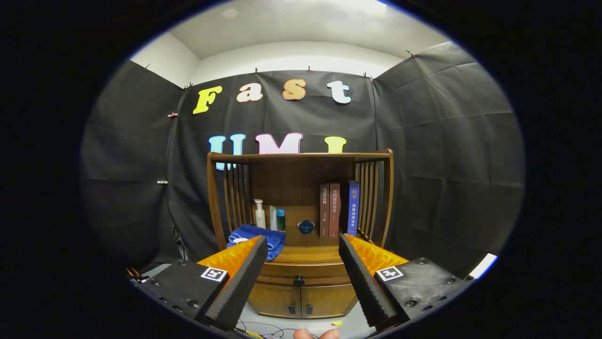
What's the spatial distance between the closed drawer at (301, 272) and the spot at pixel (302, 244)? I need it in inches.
6.3
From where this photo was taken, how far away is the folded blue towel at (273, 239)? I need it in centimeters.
48.8
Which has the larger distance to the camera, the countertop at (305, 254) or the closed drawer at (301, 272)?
countertop
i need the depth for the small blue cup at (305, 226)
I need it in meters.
0.645
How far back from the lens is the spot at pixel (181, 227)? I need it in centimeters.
104.1
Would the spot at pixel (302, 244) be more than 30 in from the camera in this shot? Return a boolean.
false
